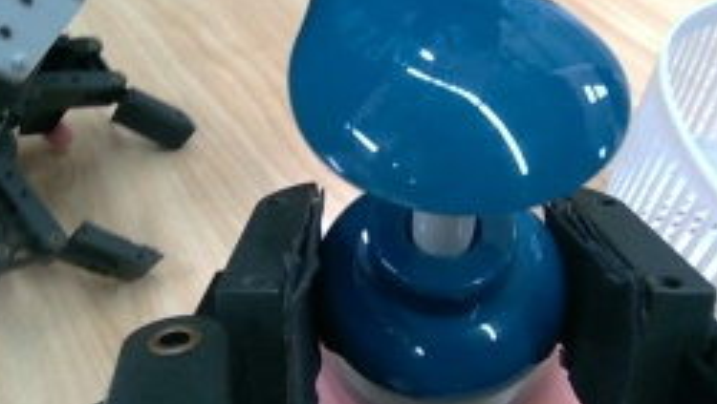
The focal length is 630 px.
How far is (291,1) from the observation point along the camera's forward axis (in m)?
0.436

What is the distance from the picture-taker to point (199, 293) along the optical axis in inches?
11.85

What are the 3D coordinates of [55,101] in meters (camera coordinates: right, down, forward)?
(-0.150, -0.050, 0.313)

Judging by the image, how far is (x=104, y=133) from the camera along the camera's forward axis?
0.372m

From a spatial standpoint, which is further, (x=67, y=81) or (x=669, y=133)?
(x=67, y=81)

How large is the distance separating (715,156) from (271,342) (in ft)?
1.016

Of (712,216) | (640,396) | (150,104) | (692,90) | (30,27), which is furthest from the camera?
(150,104)

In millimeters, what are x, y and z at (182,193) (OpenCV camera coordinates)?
(-94, -5, 339)

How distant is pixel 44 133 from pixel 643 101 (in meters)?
0.299

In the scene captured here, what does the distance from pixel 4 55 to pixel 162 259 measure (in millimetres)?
112

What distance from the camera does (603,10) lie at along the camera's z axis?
404 mm

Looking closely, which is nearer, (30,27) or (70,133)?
(30,27)

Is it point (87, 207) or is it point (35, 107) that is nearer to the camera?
point (35, 107)

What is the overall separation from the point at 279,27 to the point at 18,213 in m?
0.216

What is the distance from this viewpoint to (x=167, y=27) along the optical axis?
1.410 ft

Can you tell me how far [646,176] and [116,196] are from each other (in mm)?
265

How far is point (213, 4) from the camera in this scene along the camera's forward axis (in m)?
0.441

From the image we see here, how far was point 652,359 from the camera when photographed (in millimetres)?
69

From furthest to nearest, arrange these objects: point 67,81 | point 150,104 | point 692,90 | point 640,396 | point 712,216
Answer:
1. point 150,104
2. point 67,81
3. point 692,90
4. point 712,216
5. point 640,396

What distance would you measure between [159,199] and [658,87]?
248mm

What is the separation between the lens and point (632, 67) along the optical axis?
0.370m

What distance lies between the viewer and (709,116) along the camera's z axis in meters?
0.299

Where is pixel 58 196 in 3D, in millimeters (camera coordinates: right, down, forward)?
(-163, -3, 345)
